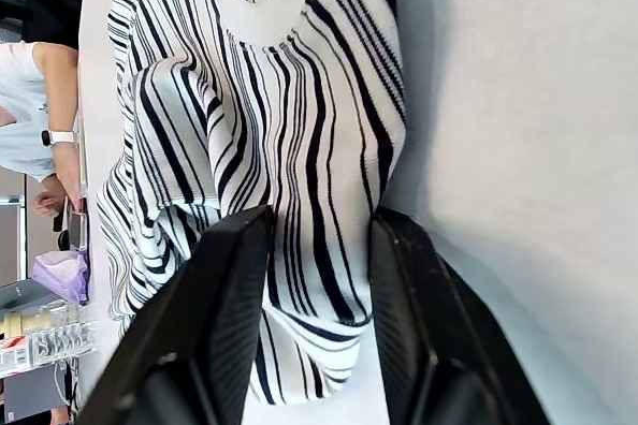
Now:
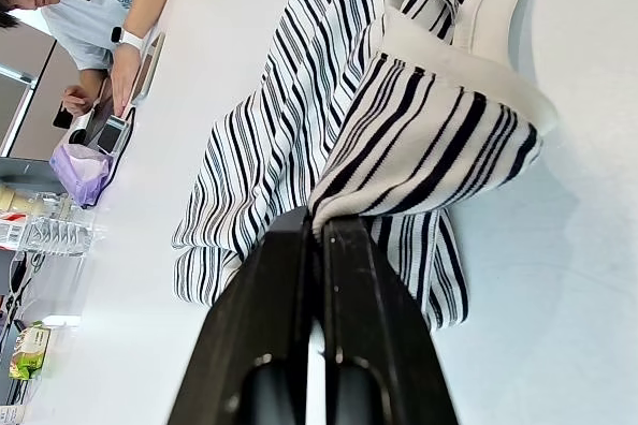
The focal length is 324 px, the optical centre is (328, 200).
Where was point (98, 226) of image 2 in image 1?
[91, 320]
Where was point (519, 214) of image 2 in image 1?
hidden
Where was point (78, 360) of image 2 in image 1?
out of view
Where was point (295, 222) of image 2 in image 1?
on the gripper
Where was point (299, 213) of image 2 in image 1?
on the gripper
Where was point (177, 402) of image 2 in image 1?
on the gripper
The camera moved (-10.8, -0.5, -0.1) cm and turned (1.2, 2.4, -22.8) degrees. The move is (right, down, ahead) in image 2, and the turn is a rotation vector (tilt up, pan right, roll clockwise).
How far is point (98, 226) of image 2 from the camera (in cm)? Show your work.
In image 1: (91, 320)
Lens distortion: small
Without the rotation = (91, 320) rotated by (-1.2, -2.4, 22.8) degrees = (38, 224)
Shift in x = 38 - 98 = -60 px
Pixels from centre = 38 - 328 = -290 px
Depth = (focal length * move right - pixels from centre * move ahead) / shift = (324 * (-10.8) - (-290) * (-0.1)) / (-60) = (-3499.2 - 29) / (-60) = -3528.2 / (-60) = 58.8 cm
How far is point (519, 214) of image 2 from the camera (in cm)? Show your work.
In image 1: hidden, so can't triangulate
Depth ≈ 13.1 cm
